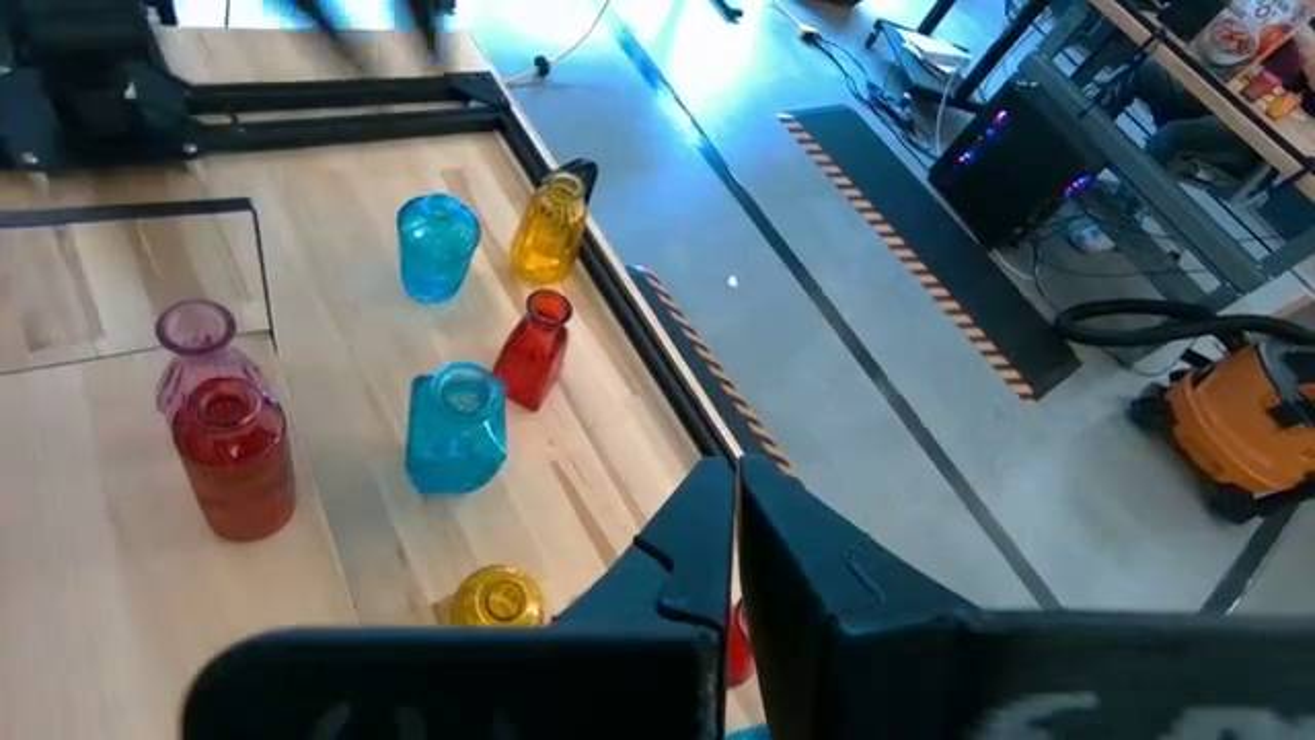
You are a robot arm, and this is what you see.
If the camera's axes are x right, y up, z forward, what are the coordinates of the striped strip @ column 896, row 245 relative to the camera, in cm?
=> (86.4, 47.8, 254.2)
